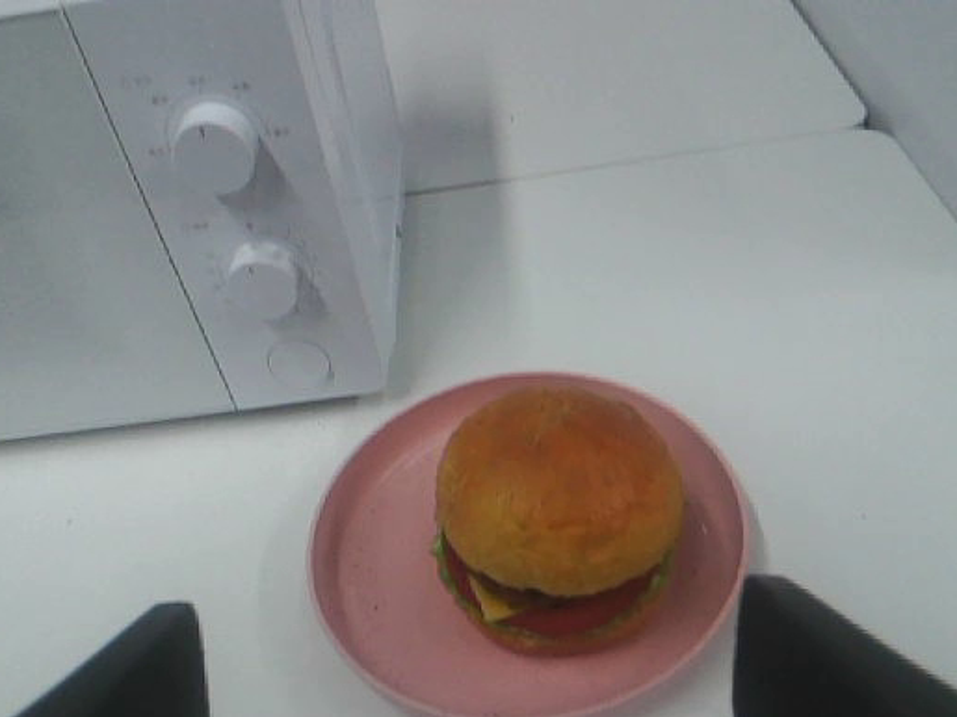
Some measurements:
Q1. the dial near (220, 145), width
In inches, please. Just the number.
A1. 1.5

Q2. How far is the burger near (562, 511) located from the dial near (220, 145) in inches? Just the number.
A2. 8.7

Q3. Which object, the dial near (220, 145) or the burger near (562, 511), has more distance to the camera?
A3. dial

